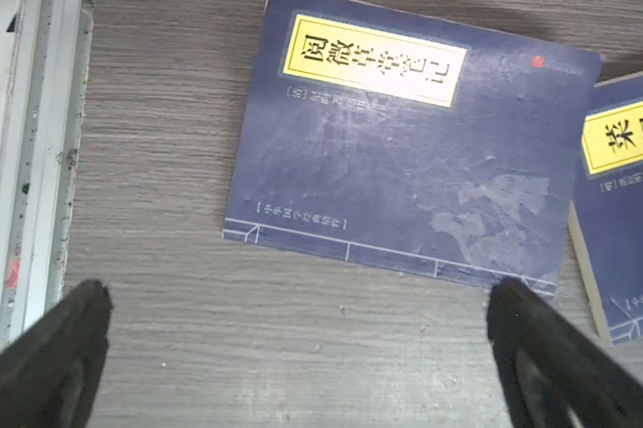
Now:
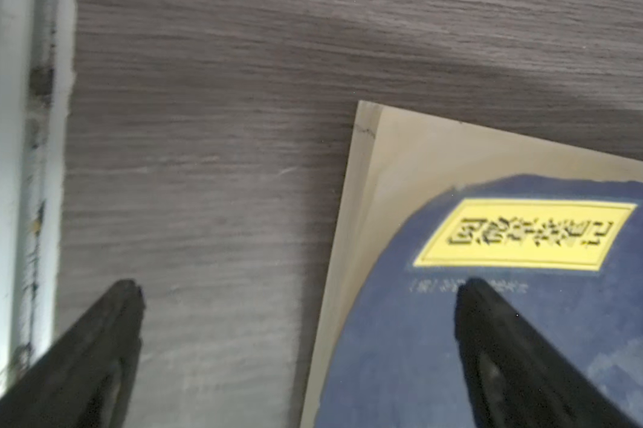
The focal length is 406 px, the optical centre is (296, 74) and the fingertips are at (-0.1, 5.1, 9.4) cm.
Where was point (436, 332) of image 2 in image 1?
[314, 134]
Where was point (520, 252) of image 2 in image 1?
[369, 77]
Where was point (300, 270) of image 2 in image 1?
[230, 99]
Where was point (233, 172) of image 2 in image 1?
[187, 32]
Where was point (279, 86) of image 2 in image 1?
out of view
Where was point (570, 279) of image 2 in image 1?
[422, 110]
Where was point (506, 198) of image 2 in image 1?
[337, 21]
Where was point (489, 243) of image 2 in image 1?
[339, 64]
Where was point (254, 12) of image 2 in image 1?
out of view
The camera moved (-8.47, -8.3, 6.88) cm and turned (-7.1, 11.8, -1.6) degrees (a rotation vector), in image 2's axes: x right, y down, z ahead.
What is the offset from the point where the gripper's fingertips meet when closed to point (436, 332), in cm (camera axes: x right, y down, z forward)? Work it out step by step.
Match in image 1: (314, 134)
Lens distortion: small
Without the rotation = (314, 134) rotated by (7.1, -11.8, 1.6) degrees = (229, 83)
Parallax in y = 83 - 332 = -249 px
Pixels from centre = 83 - 74 = 9 px
Depth = (focal length * move down - pixels from centre * move ahead) / parallax = (406 * (-8.3) - 9 * 6.88) / (-249) = (-3369.8 - 61.92) / (-249) = -3431.72 / (-249) = 13.8 cm
Right of the camera: about 4.7 cm
Down from the camera: about 8.3 cm
From the fingertips = (right, down, depth) - fingertips = (4.7, 8.3, 13.8) - (-0.1, 5.1, 9.4) = (4.8, 3.2, 4.4) cm
Between the fingers? no
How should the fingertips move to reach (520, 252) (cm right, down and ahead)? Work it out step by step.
Match in image 1: (369, 77)
Lens distortion: small
Without the rotation = (369, 77) rotated by (7.1, -11.8, 1.6) degrees = (285, 28)
Parallax in x = 285 - 520 = -235 px
Pixels from centre = 285 - 296 = -11 px
Depth = (focal length * move right - pixels from centre * move ahead) / parallax = (406 * (-8.47) - (-11) * 6.88) / (-235) = (-3438.82 - (-75.68)) / (-235) = -3363.14 / (-235) = 14.3 cm
Right of the camera: about 7.9 cm
Down from the camera: about 5.9 cm
From the fingertips = (right, down, depth) - fingertips = (7.9, 5.9, 14.3) - (-0.1, 5.1, 9.4) = (8.0, 0.8, 4.9) cm
Between the fingers? no
